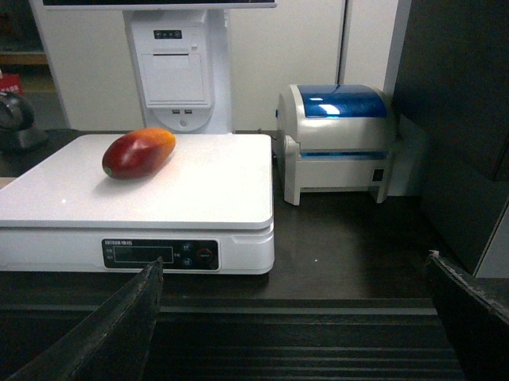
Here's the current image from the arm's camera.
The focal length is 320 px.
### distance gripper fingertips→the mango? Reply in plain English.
From the fingertips, the distance to the mango comes to 13.7 inches.

